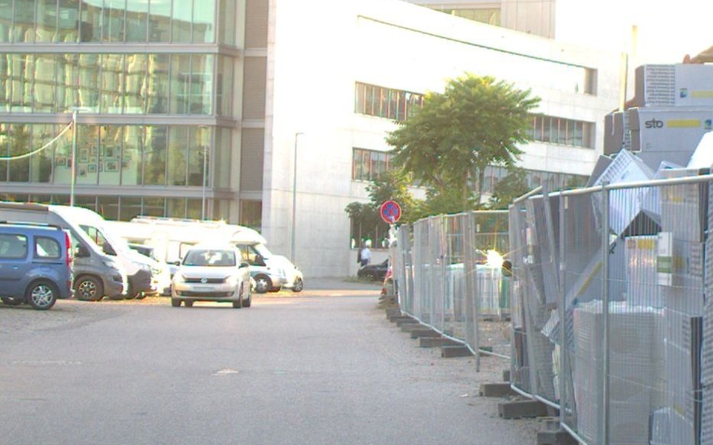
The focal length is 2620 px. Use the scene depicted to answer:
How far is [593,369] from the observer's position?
19.6 metres

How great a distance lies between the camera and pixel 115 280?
230 feet

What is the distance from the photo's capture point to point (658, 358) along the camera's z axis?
17.7 meters

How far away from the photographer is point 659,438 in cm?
1771

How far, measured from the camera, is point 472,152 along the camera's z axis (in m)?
70.6
